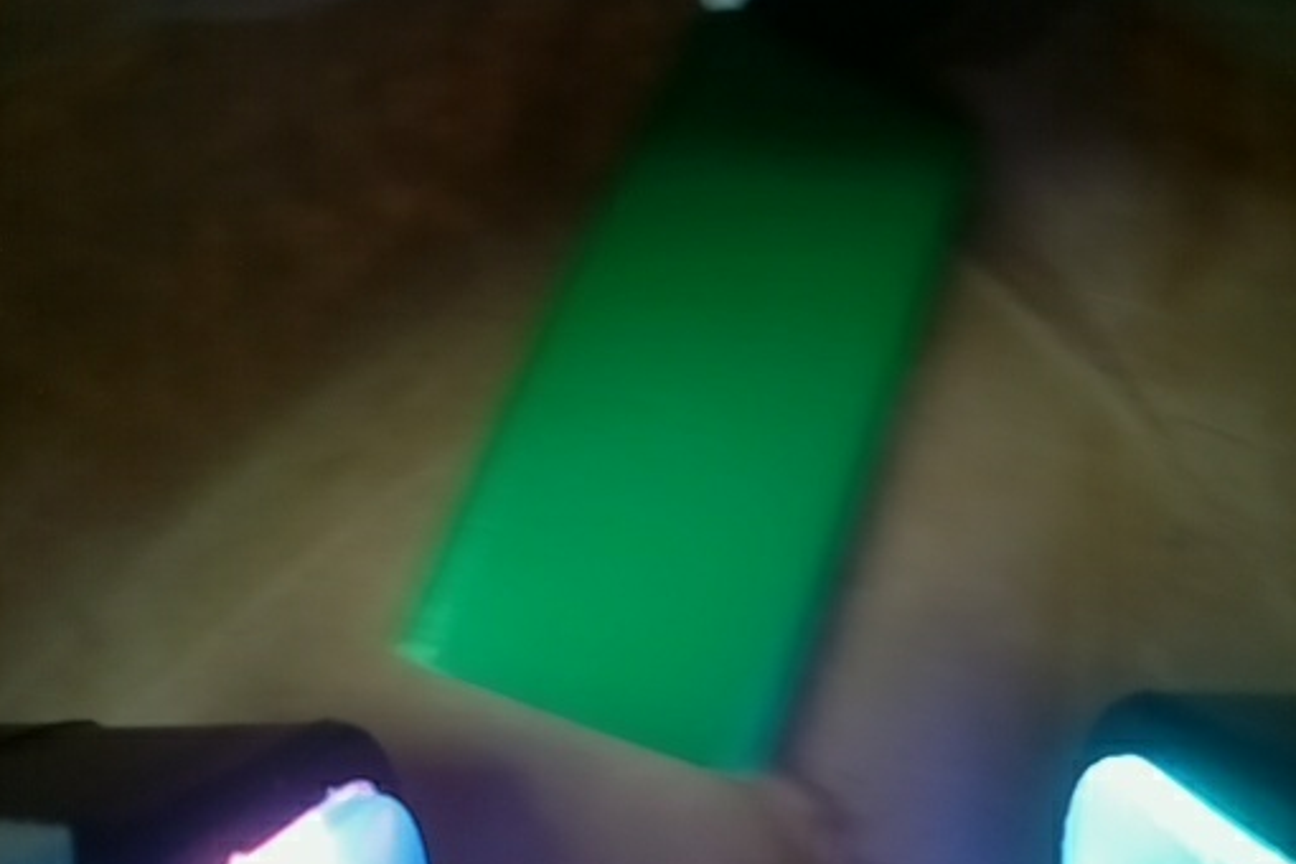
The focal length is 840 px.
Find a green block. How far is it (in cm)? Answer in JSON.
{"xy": [636, 575], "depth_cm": 6.8}
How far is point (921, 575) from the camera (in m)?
0.081
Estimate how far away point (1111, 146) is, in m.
0.076
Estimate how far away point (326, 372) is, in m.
0.086
